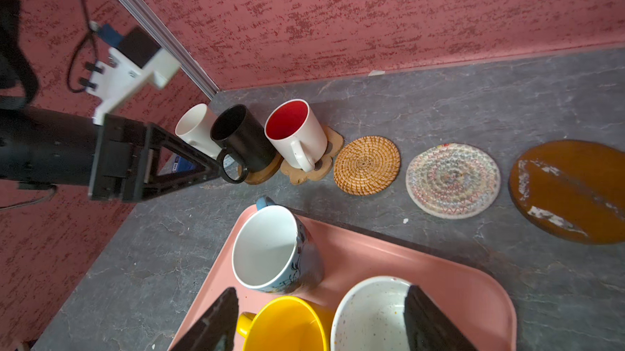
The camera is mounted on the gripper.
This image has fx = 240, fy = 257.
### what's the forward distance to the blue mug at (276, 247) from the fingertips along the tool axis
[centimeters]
15.8

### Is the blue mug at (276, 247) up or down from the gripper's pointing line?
down

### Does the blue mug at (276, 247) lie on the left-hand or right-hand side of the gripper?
left

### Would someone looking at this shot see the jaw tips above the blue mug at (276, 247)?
no

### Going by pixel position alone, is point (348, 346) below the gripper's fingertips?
yes

